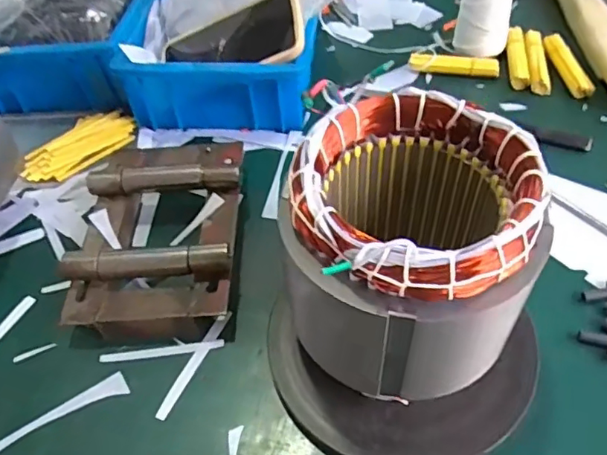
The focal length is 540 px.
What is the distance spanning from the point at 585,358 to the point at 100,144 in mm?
505

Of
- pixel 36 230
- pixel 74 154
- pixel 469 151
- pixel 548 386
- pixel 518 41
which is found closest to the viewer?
pixel 469 151

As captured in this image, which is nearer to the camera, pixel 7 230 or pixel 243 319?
pixel 243 319

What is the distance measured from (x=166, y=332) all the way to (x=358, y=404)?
162 millimetres

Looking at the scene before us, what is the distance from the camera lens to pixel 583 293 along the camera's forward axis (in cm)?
43.2

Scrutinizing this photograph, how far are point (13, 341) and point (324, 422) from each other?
26.4 cm

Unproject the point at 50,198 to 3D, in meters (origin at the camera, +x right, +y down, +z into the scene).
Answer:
(-0.253, -0.029, 0.543)

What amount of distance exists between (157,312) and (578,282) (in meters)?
0.339

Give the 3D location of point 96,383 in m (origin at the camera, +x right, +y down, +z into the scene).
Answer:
(-0.159, 0.120, 0.416)

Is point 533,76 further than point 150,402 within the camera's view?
Yes

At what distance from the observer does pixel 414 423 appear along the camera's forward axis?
0.372m

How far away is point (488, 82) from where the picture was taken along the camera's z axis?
2.051 feet

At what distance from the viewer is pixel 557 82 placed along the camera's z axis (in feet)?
1.981

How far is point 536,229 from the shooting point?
276 mm

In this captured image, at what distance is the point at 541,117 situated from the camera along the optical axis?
0.573 metres

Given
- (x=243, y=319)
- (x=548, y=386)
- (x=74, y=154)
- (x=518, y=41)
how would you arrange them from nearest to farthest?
1. (x=548, y=386)
2. (x=243, y=319)
3. (x=74, y=154)
4. (x=518, y=41)

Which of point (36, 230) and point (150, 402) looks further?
point (36, 230)

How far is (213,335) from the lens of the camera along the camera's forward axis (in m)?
0.437

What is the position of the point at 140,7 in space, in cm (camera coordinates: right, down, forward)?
(-18.8, -25.4, 62.5)

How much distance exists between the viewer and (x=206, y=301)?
1.399 ft

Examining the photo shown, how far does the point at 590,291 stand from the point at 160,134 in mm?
448

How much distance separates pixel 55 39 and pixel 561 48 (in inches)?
22.40

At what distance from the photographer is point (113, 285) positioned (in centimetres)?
45.6
